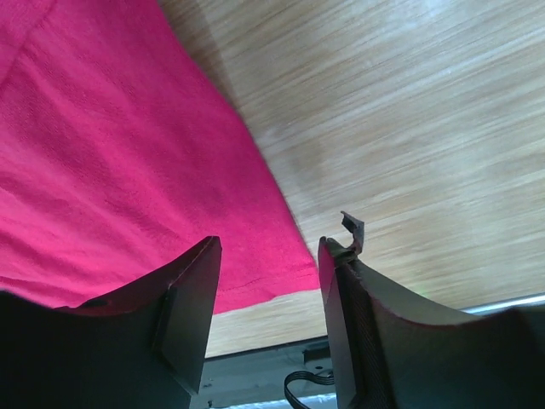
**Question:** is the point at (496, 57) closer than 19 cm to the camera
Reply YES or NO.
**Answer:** YES

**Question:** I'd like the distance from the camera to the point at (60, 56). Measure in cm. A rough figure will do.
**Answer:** The point at (60, 56) sits 11 cm from the camera.

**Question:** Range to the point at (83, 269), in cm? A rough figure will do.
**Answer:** The camera is separated from the point at (83, 269) by 20 cm.

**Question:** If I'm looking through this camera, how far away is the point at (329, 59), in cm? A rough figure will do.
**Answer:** Measured from the camera, the point at (329, 59) is 11 cm away.

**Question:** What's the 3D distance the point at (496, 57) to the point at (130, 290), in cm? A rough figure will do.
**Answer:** The direct distance between the point at (496, 57) and the point at (130, 290) works out to 13 cm.

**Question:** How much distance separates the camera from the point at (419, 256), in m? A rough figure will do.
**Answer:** Looking through the camera, the point at (419, 256) is about 0.18 m away.

